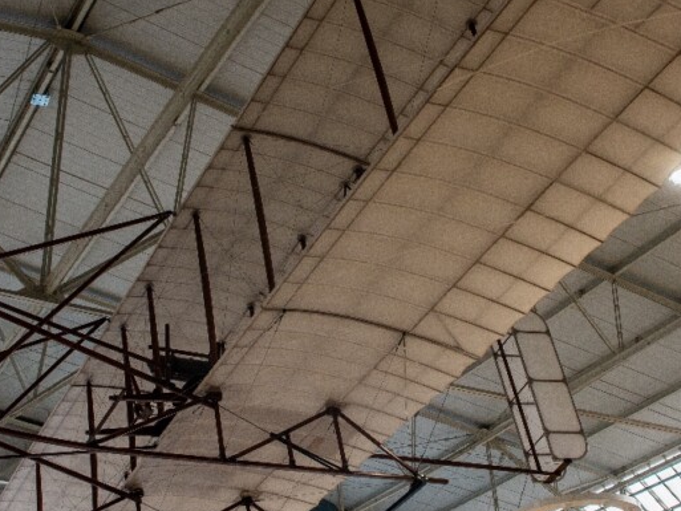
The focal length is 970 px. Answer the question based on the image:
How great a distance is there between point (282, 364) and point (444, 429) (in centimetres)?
1993

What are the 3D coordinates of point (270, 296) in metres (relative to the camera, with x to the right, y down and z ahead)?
(-0.61, 0.36, 8.42)

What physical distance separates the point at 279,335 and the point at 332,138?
6.40 feet

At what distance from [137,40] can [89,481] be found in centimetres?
872

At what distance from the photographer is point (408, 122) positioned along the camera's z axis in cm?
708

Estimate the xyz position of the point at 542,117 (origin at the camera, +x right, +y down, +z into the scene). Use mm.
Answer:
(1532, -1046, 7317)

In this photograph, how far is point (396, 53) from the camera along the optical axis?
823 cm

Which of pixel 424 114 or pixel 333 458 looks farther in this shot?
pixel 333 458

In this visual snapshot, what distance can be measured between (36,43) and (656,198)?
1220cm

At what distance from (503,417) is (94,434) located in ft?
61.1

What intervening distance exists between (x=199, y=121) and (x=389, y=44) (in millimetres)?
9818

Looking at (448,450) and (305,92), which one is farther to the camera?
(448,450)

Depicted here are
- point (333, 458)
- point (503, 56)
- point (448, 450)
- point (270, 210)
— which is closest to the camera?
point (503, 56)

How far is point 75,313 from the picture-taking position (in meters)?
22.7

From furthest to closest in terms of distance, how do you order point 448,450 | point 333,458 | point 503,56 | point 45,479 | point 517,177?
point 448,450, point 45,479, point 333,458, point 517,177, point 503,56

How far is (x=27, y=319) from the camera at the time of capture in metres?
9.88

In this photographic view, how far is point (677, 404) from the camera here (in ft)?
88.6

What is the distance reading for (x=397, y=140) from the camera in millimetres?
7216

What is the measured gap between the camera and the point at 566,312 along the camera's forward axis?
23.5 m

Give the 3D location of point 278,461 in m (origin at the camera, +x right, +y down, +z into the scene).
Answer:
(-0.74, 2.44, 11.47)

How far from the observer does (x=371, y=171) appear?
7.48 meters

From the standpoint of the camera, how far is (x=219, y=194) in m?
9.27

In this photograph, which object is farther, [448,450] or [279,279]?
[448,450]
